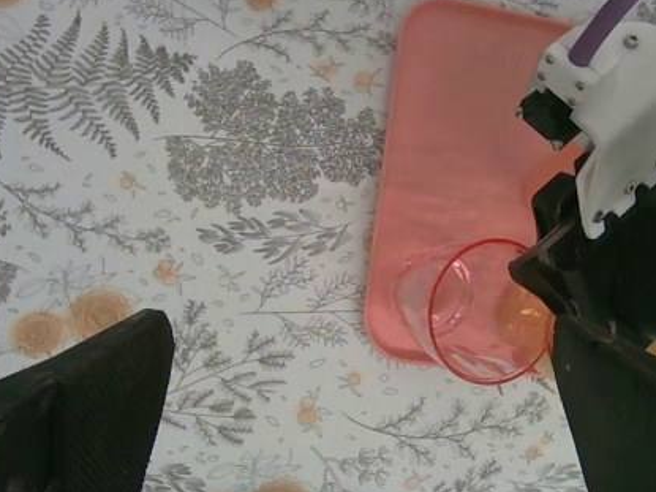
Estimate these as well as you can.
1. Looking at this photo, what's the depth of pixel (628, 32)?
Approximately 22.2 centimetres.
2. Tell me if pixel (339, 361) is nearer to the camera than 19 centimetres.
no
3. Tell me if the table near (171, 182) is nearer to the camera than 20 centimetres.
no
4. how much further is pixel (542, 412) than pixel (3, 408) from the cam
My estimate is 38.1 centimetres.
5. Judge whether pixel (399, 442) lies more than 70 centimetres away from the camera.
no
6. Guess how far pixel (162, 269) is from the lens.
Around 43.2 centimetres.
